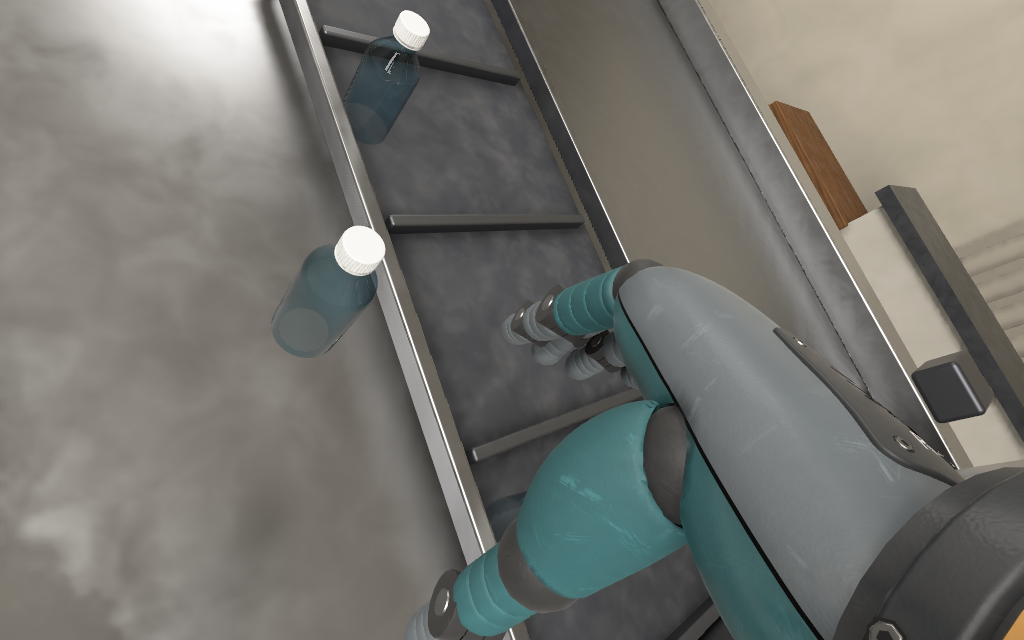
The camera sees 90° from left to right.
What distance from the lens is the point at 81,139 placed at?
44.1 centimetres

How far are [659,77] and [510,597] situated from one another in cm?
132.7

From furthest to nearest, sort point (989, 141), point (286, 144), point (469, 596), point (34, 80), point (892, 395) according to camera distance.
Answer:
point (989, 141), point (892, 395), point (286, 144), point (34, 80), point (469, 596)

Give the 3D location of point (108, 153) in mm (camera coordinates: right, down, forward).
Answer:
(-351, -145, 449)

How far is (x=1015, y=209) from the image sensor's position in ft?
7.27

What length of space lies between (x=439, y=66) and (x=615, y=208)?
0.36 meters

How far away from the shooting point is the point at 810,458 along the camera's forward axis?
74 millimetres

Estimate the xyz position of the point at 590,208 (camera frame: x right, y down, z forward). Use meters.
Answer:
(0.119, -0.169, 0.781)

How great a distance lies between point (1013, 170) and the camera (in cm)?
220.3

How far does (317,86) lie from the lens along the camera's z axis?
21.93 inches

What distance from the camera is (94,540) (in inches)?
13.61

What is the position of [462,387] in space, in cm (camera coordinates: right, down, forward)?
(-5.2, 7.1, 54.5)

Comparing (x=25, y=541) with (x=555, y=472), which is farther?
(x=25, y=541)

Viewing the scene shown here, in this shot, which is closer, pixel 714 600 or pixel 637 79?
pixel 714 600

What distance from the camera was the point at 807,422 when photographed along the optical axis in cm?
7.9

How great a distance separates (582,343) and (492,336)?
381 mm

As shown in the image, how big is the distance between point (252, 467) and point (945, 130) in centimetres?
307.5

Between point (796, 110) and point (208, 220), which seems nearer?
point (208, 220)

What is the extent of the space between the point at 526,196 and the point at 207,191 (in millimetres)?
400

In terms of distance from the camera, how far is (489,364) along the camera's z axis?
578mm

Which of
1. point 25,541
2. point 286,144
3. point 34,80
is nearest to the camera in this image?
point 25,541

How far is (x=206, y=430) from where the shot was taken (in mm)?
408

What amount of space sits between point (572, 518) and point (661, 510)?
17 millimetres
